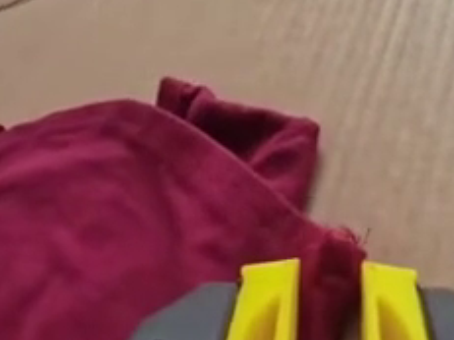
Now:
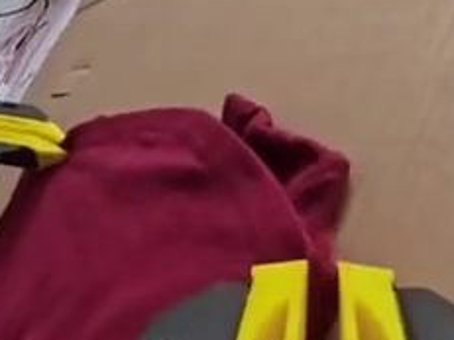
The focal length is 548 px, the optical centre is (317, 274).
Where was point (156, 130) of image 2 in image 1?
[72, 129]
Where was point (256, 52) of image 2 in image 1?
[177, 46]
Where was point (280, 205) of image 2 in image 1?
[244, 180]
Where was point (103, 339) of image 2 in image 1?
out of view
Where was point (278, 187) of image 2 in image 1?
[238, 163]
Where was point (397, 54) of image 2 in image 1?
[343, 31]
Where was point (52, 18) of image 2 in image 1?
out of view
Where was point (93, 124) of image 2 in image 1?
out of view
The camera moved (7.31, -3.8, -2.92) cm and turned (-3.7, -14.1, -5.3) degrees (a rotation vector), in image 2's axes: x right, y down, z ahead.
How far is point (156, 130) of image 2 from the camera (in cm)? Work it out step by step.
Same point in image 1: (72, 129)
Lens distortion: too large to triangulate
Depth by eye ≈ 56.6 cm
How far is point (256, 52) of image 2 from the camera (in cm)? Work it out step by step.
Same point in image 1: (177, 46)
Lens distortion: too large to triangulate
Depth by eye ≈ 54.3 cm
